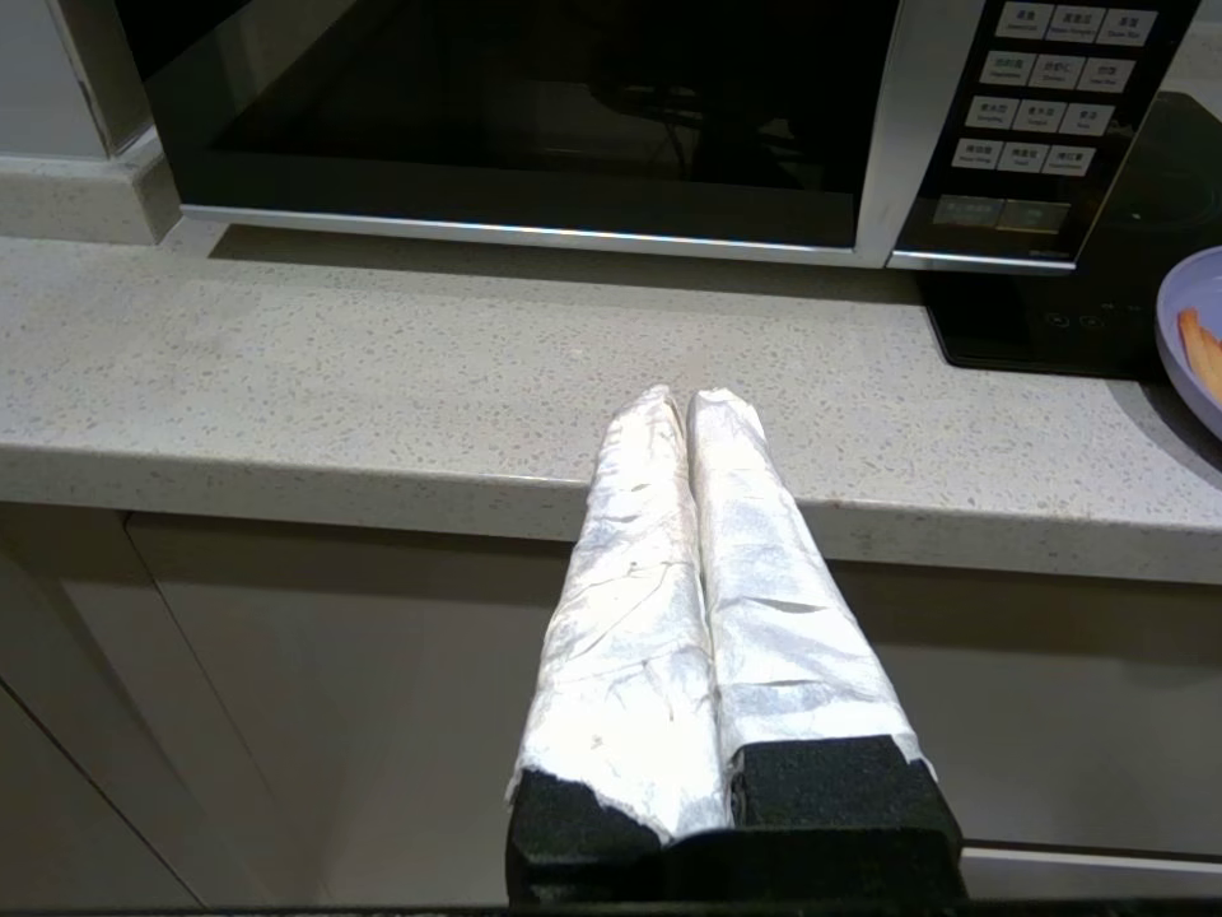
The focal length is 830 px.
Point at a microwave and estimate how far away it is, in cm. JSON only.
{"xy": [812, 131], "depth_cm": 40.1}
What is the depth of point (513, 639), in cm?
46.3
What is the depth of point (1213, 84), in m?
0.750
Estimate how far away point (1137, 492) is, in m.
0.370
